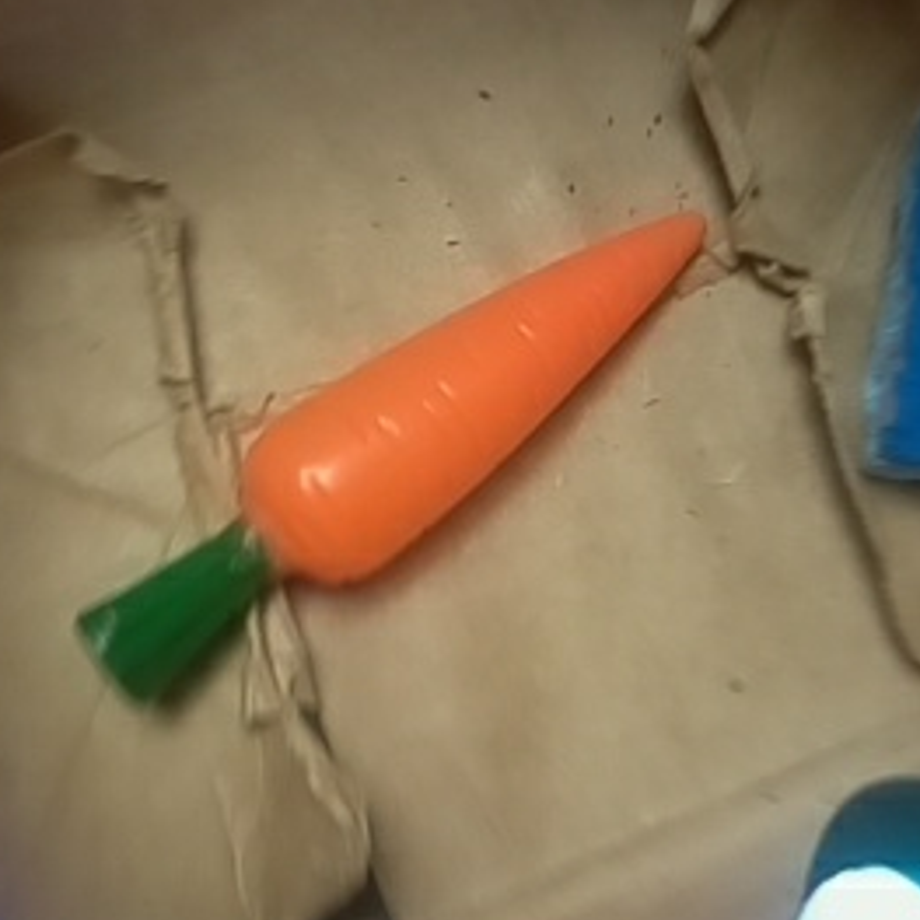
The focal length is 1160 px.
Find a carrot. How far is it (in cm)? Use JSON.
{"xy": [383, 449], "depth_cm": 18.3}
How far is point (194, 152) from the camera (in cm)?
21.4
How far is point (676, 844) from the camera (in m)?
0.20
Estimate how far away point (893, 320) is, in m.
0.19
